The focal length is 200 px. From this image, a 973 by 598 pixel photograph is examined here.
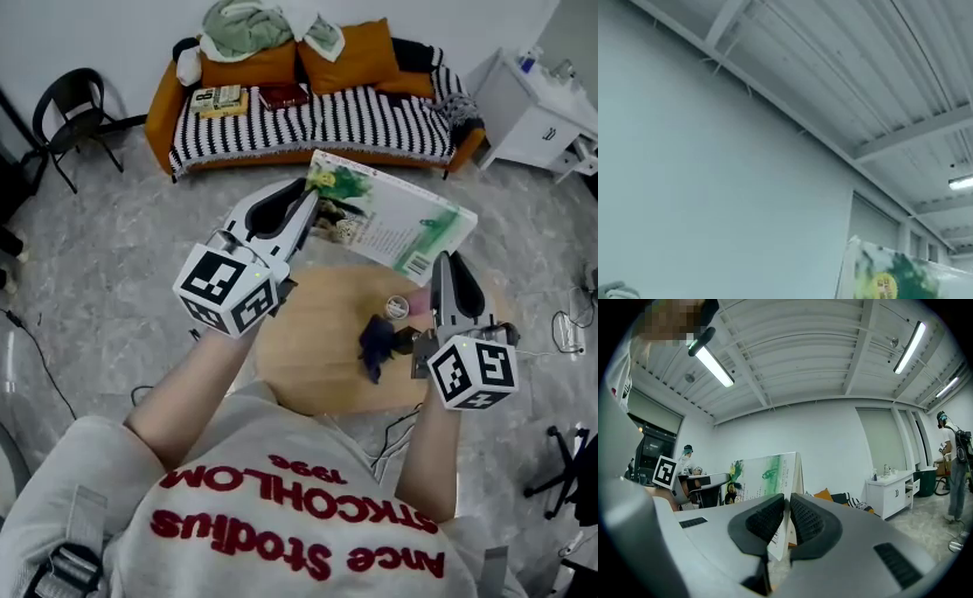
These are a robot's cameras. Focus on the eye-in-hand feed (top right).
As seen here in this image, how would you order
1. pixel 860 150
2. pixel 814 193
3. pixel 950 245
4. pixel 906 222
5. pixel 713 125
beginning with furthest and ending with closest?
1. pixel 950 245
2. pixel 906 222
3. pixel 860 150
4. pixel 814 193
5. pixel 713 125

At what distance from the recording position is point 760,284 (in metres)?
1.491

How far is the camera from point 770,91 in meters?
2.056

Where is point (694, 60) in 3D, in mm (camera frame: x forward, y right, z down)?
(1952, -852, -822)

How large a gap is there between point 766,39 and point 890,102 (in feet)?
4.212

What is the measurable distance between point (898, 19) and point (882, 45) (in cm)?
25.1

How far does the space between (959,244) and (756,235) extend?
5.015 m

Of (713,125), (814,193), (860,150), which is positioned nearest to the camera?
(713,125)

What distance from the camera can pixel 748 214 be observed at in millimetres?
1710

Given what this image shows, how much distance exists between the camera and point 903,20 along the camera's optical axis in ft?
4.311

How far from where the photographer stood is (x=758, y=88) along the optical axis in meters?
2.073

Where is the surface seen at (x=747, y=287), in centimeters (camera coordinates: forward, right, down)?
(143.0, -36.1, 103.8)

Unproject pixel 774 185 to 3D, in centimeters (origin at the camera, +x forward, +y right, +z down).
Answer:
(195.4, -10.7, 33.0)

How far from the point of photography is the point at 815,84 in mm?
2074

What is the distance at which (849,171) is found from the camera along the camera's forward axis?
8.753 ft

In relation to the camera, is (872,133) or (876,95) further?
(872,133)

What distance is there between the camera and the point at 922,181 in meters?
2.623

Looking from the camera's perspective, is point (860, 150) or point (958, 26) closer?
point (958, 26)

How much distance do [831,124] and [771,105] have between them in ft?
2.271

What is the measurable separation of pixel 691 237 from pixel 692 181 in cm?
40.1

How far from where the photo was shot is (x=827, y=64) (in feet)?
6.125

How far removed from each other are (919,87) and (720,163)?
184.0 centimetres

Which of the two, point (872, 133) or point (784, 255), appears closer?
point (784, 255)
